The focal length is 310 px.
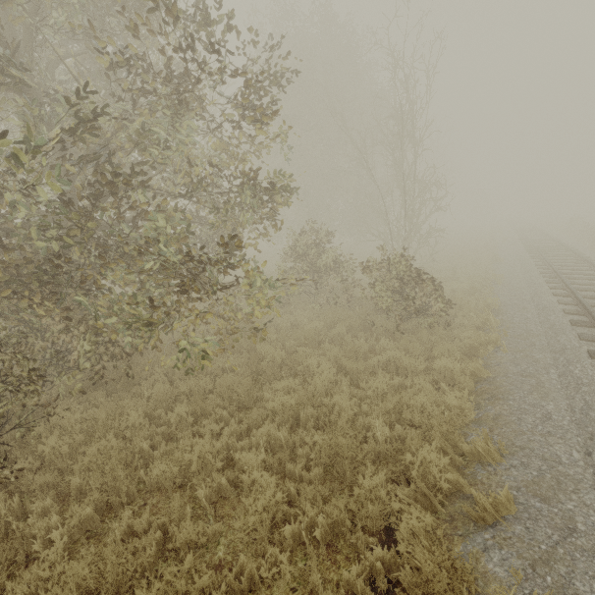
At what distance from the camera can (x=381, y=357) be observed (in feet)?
23.6

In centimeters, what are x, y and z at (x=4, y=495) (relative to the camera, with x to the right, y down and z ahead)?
(-389, 263, 409)

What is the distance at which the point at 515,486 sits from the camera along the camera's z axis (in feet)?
12.0

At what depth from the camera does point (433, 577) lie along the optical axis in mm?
2645

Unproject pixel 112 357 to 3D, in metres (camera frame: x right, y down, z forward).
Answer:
(-3.99, 1.31, 6.72)

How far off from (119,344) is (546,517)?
24.4ft

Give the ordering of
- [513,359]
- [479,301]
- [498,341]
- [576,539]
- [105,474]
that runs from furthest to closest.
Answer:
[479,301] > [498,341] > [513,359] > [105,474] > [576,539]

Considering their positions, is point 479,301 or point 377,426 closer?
point 377,426

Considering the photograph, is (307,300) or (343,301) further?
(307,300)

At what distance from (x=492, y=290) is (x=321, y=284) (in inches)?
254

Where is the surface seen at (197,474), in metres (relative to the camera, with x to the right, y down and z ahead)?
(-1.38, 2.45, 4.29)

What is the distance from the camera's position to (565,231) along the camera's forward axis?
31.3 meters

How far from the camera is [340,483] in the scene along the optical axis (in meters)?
4.42

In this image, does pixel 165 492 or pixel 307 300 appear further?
pixel 307 300

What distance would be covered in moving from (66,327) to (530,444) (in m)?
7.95

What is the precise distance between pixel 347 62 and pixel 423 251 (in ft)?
47.1

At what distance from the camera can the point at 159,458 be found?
190 inches

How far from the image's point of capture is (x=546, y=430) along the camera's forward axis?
449 cm

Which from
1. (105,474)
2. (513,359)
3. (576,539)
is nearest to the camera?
(576,539)

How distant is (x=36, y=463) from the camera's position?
15.1 ft

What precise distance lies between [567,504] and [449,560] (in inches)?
62.8

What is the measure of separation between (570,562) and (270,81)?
8.54 metres

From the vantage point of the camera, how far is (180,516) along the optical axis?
3.86 meters
